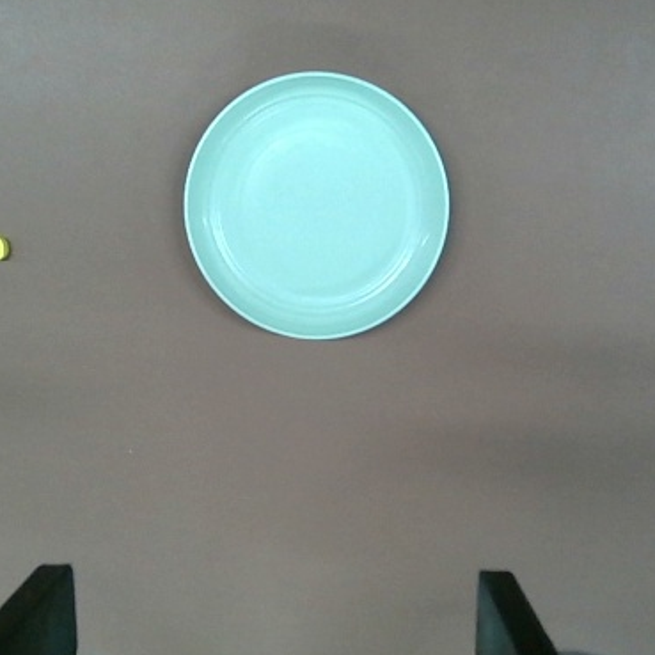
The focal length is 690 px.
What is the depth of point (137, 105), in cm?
52.3
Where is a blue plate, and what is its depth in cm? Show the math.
Pixel: (316, 189)
Endpoints: (316, 73), (316, 338)
Span in pixels = 338 - 73 = 265 px
Actual span: about 19.8 cm
Depth = focal length * actual span / span in pixels = 690 * 19.8 / 265 = 51.6 cm
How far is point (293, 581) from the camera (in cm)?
62.0
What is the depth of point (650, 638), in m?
0.629
